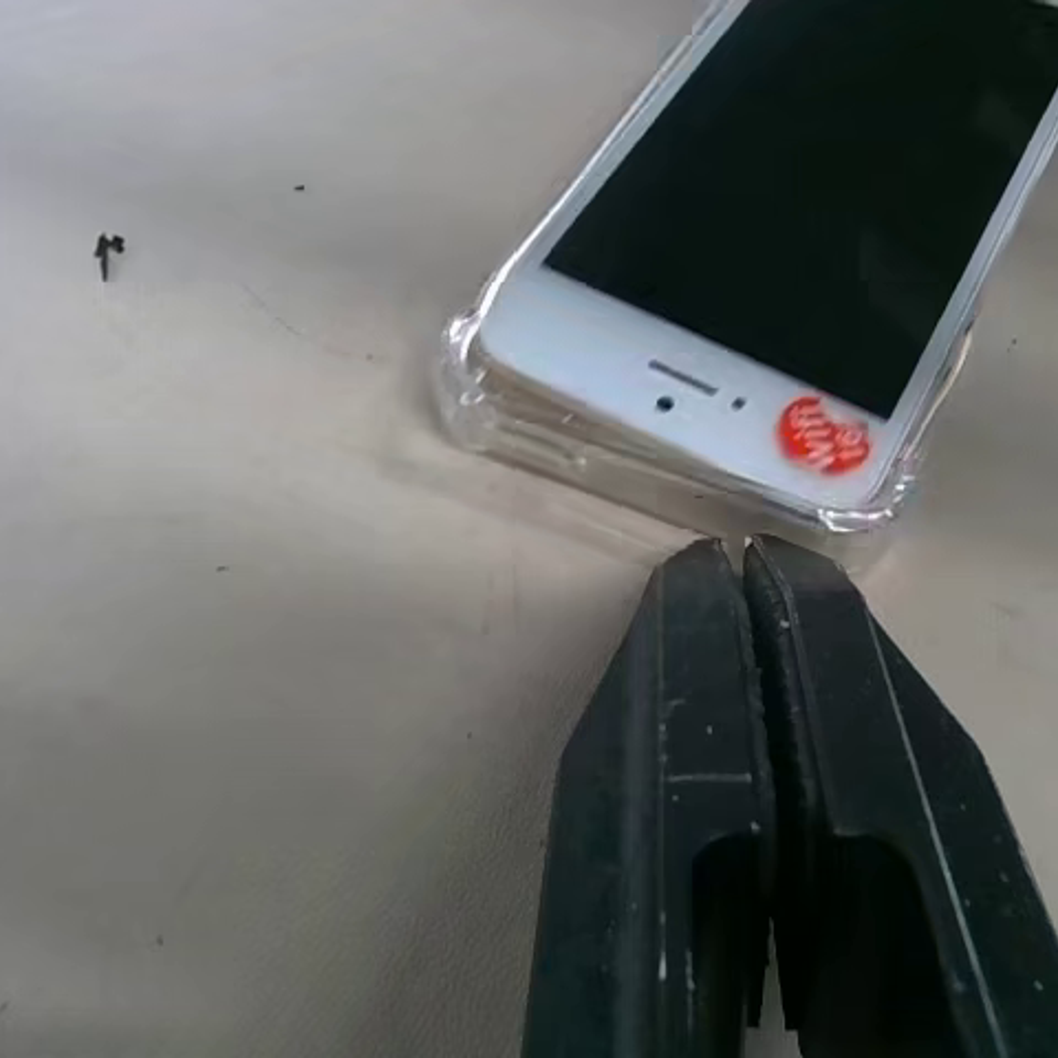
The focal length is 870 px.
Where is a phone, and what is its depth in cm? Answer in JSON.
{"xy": [748, 287], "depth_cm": 11.3}
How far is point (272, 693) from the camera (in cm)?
9.1
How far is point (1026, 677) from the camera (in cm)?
9.8
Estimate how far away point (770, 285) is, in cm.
11.4
